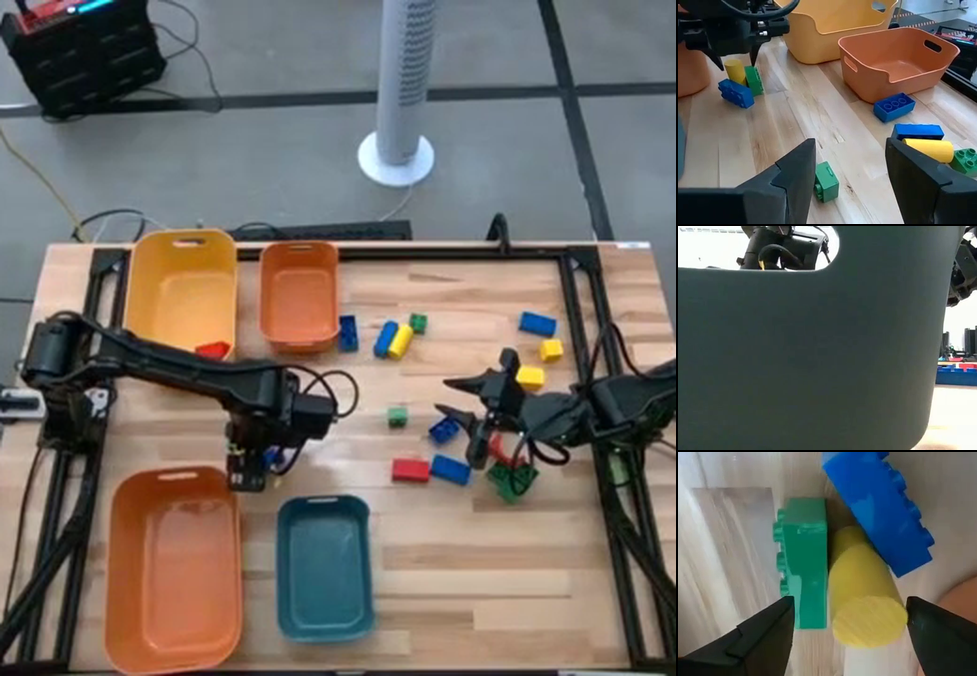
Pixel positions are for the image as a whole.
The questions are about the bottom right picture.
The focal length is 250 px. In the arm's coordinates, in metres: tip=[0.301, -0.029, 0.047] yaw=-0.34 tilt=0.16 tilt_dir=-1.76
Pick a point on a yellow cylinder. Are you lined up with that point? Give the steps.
Yellow cylinder: at (861, 595)
Spot straight below the gripper: (851, 606)
Offset right in the picture ≈ 0.001 m
Offset up in the picture ≈ 0.015 m
Picture right, in the arm's axes = (cos(yaw), sin(yaw)) = (cos(-0.34), sin(-0.34)) = (0.943, -0.333)
Picture up, in the arm's axes = (-sin(yaw), cos(yaw)) = (0.333, 0.943)
Move = offset right × picture right + offset up × picture up = 0.001 × (0.943, -0.333) + 0.015 × (0.333, 0.943) = (0.006, 0.014) m
Target = tip + move = (0.301, -0.029) + (0.006, 0.014) = (0.307, -0.015) m
Distance to move = √(0.006² + 0.014²) = 0.015 m
Lined up (within 0.02 m)? 0.015 < 0.02, so yes
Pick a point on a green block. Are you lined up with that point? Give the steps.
Green block: at (803, 568)
Spot straight below the gripper: (851, 606)
Offset right in the picture ≈ -0.021 m
Offset up in the picture ≈ 0.013 m
Picture right, in the arm's axes = (cos(yaw), sin(yaw)) = (cos(-0.34), sin(-0.34)) = (0.943, -0.333)
Picture up, in the arm's axes = (-sin(yaw), cos(yaw)) = (0.333, 0.943)
Move = offset right × picture right + offset up × picture up = -0.021 × (0.943, -0.333) + 0.013 × (0.333, 0.943) = (-0.015, 0.019) m
Target = tip + move = (0.301, -0.029) + (-0.015, 0.019) = (0.286, -0.010) m
Distance to move = √((-0.015)² + 0.019²) = 0.024 m
Lined up (within 0.02 m)? 0.024 ≥ 0.02, so no
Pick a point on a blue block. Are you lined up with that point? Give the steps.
Blue block: at (876, 498)
Spot straight below the gripper: (851, 606)
Offset right in the picture ≈ 0.009 m
Offset up in the picture ≈ 0.044 m
Picture right, in the arm's axes = (cos(yaw), sin(yaw)) = (cos(-0.34), sin(-0.34)) = (0.943, -0.333)
Picture up, in the arm's axes = (-sin(yaw), cos(yaw)) = (0.333, 0.943)
Move = offset right × picture right + offset up × picture up = 0.009 × (0.943, -0.333) + 0.044 × (0.333, 0.943) = (0.023, 0.038) m
Target = tip + move = (0.301, -0.029) + (0.023, 0.038) = (0.324, 0.009) m
Distance to move = √(0.023² + 0.038²) = 0.044 m
Lined up (within 0.02 m)? 0.044 ≥ 0.02, so no
